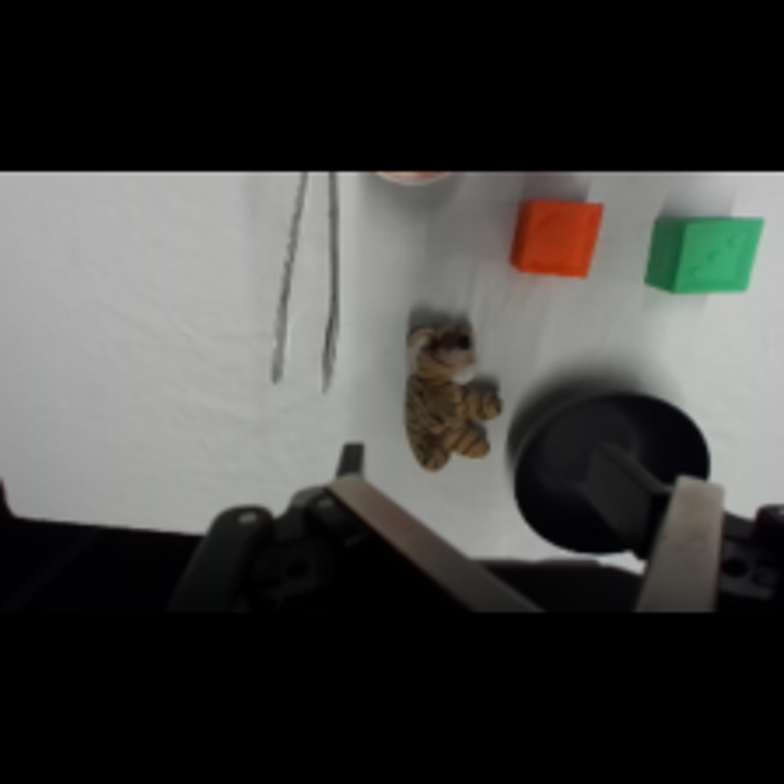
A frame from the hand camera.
If the robot exchanged the positions of the small red-orange cube seen at (554, 239) and the small bright green cube seen at (687, 253), would the small bright green cube seen at (687, 253) appear on the right or left of the small red-orange cube seen at (554, 239)?
Left.
In which direction, rightward or leftward from the camera, would a sideways sweep of the small red-orange cube seen at (554, 239) bring it into contact with the small bright green cube seen at (687, 253)?
Rightward.
